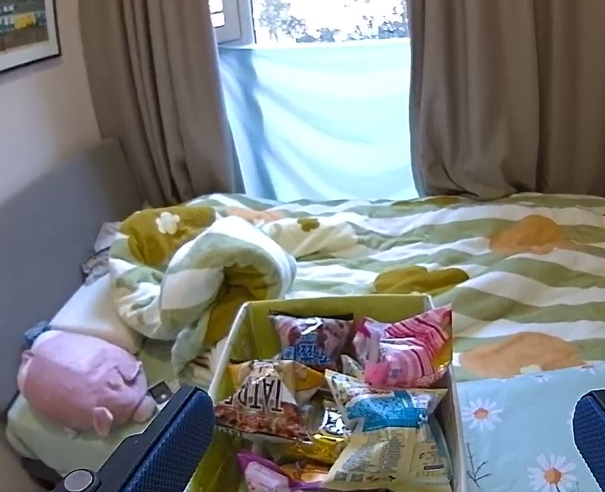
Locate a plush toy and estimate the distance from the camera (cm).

column 80, row 385, 79 centimetres

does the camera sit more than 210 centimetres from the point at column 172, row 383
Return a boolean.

False

